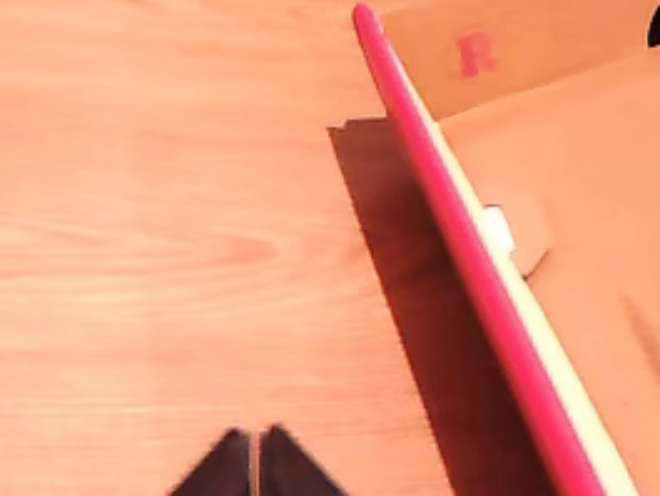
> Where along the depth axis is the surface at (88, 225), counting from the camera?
34.6 cm
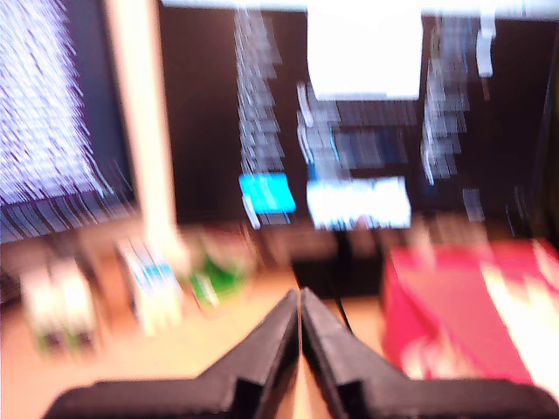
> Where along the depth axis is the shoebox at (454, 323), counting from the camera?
39.3 cm
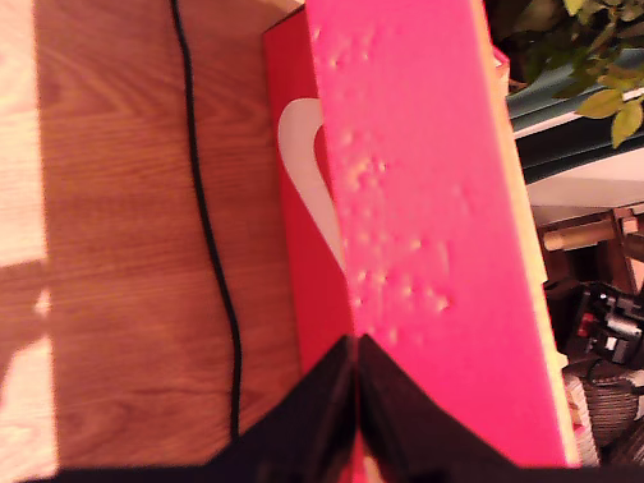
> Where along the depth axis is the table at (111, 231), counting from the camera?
31.0 cm
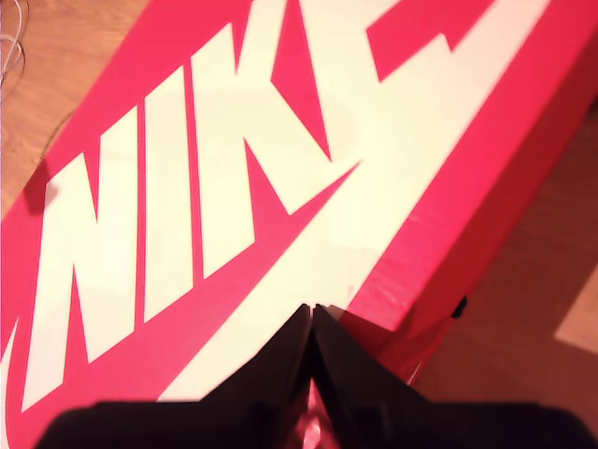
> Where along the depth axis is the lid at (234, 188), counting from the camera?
17.3 cm
